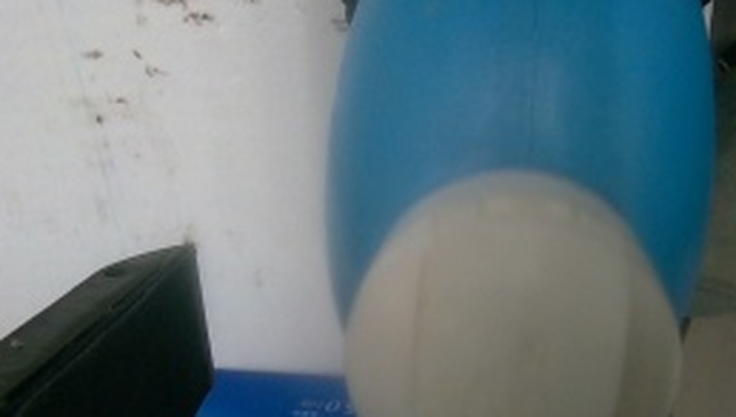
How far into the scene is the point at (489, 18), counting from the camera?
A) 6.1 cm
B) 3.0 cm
A
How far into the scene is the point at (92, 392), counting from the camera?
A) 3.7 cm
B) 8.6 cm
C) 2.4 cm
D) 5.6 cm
B
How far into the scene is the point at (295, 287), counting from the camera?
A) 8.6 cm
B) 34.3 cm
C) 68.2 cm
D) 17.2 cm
B
